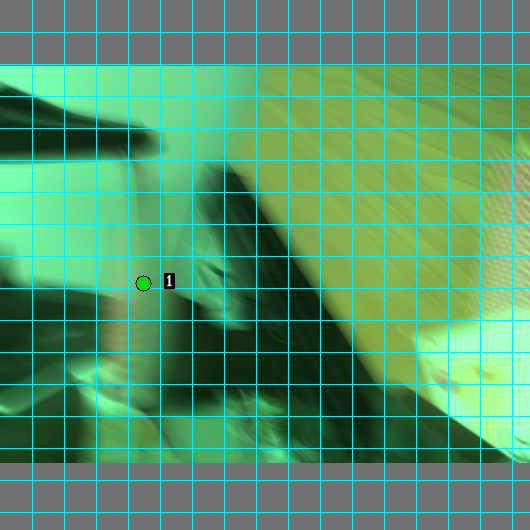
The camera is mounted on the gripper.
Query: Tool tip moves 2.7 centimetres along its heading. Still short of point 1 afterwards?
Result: No
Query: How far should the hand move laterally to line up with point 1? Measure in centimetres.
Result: Around 2.3 centimetres left.
